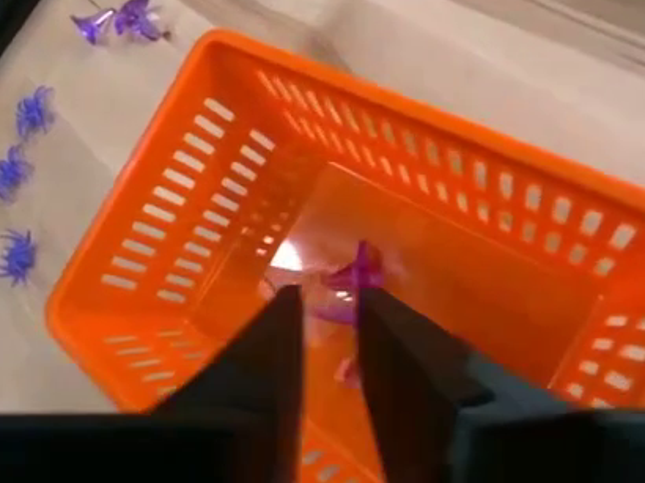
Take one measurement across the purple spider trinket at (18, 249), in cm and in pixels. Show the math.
Real span ≈ 2.6 cm
Endpoints: (7, 277), (26, 231)
Apparent span = sqrt((26 - 7)^2 + (277 - 231)^2) = 50 px
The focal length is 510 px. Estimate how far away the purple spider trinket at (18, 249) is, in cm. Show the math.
Depth = focal length * real span / apparent span = 510 * 2.6 / 50 = 26.5 cm
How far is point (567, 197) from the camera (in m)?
0.12
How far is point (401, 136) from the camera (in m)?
0.14
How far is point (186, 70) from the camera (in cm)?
16.7
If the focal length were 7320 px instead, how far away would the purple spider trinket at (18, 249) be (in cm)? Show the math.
Depth = focal length * real span / apparent span = 7320 * 2.6 / 50 = 380.6 cm
